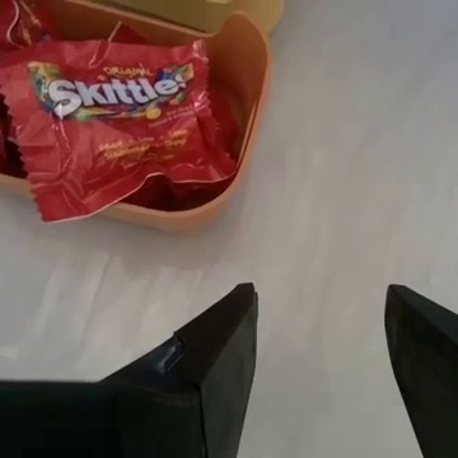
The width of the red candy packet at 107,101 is 7.2 centimeters.
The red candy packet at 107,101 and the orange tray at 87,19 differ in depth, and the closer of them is the red candy packet.
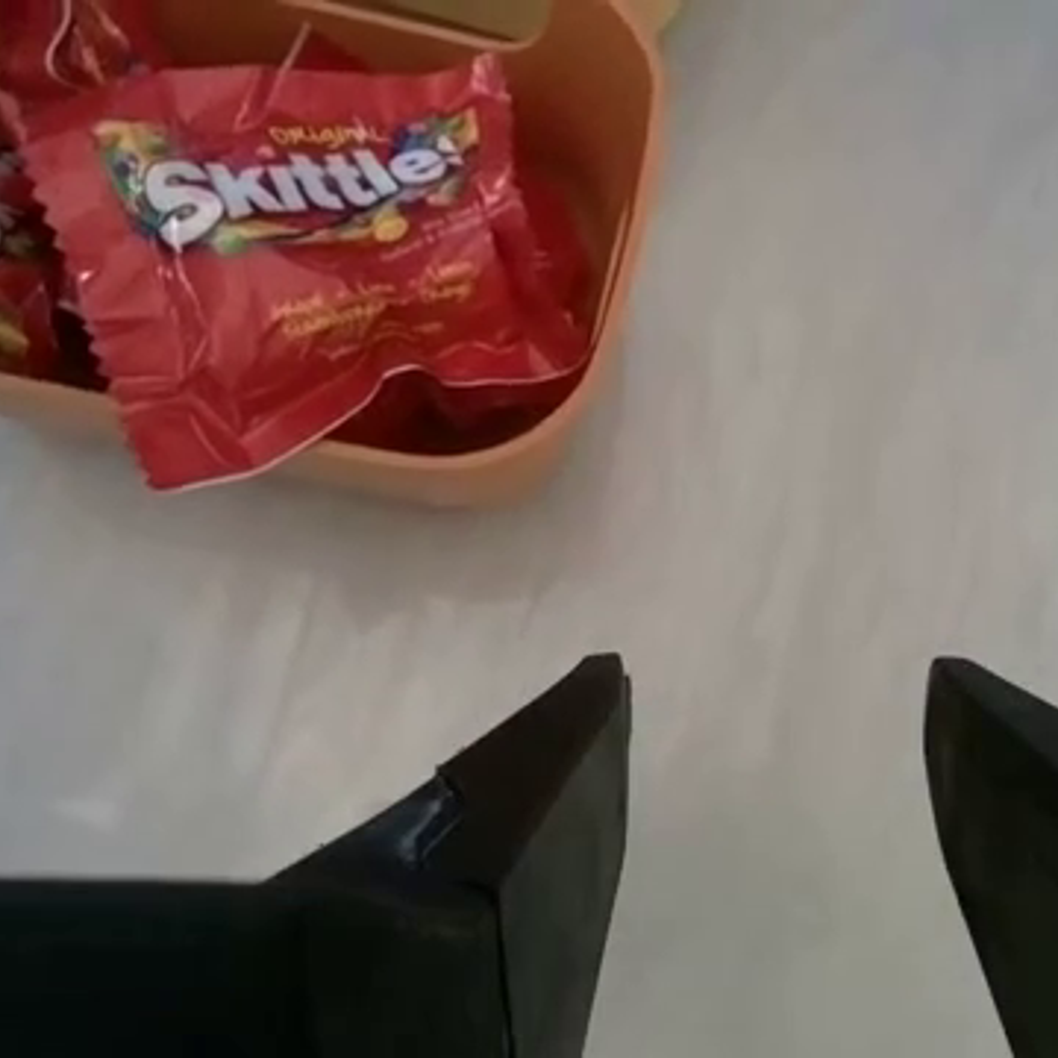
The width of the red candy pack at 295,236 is 7.1 centimeters.
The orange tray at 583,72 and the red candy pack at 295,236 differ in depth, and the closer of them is the red candy pack.
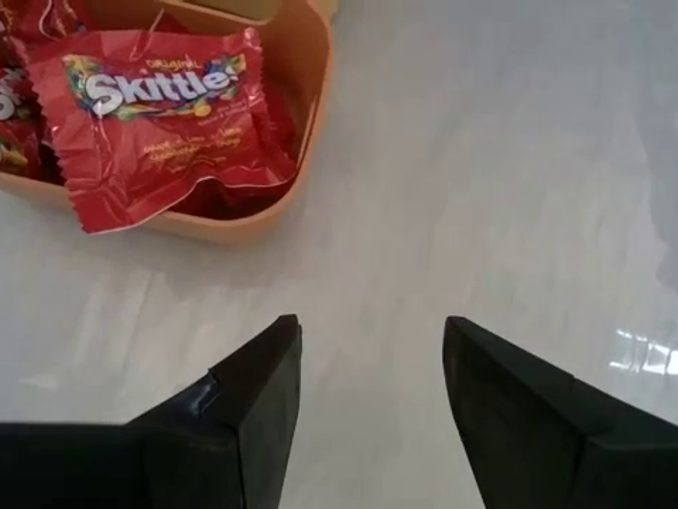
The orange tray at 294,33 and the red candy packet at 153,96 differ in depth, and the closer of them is the red candy packet.
